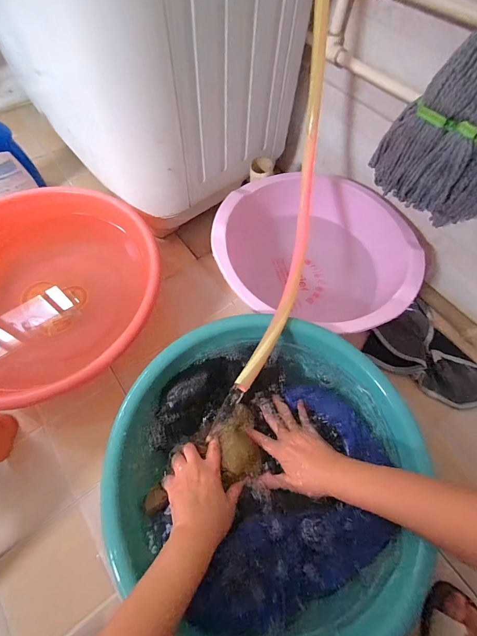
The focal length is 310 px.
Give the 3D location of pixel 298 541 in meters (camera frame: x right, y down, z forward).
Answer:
(0.077, 0.289, 0.433)

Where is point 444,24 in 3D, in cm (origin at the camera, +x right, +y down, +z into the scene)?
(30.8, -44.2, 44.0)

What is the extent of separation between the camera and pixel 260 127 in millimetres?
637

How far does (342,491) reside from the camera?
0.436m

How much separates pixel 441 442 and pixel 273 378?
56.0 cm

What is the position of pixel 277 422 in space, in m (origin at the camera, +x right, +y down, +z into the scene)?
(0.061, 0.166, 0.517)

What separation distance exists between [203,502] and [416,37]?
2.525 feet

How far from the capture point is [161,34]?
0.390m

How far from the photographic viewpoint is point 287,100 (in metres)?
0.645

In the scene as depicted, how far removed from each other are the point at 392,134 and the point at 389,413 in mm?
445

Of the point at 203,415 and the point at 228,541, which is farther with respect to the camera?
the point at 203,415

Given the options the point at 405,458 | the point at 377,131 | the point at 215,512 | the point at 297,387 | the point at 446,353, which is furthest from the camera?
the point at 446,353

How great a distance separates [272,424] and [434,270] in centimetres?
52.2

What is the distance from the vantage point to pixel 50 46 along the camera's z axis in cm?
45.9

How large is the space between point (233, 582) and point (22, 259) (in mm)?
700

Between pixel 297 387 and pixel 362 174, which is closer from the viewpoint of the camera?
pixel 297 387

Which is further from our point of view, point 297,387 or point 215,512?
point 297,387

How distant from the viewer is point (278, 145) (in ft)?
2.411

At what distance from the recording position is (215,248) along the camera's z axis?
58.8 centimetres

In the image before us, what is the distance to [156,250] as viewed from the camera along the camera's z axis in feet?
1.960

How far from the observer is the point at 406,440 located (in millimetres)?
461

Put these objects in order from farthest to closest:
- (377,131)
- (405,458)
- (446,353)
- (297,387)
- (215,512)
(446,353) > (377,131) > (297,387) > (405,458) > (215,512)

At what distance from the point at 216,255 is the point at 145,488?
0.390m
